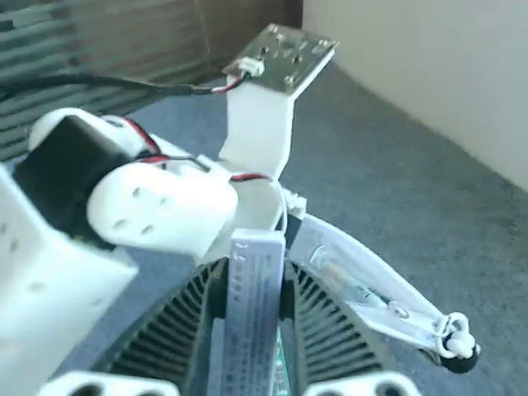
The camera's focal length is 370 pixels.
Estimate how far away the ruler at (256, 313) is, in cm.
11.2
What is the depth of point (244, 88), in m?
0.174
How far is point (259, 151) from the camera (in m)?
0.183
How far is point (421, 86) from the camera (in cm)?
55.3
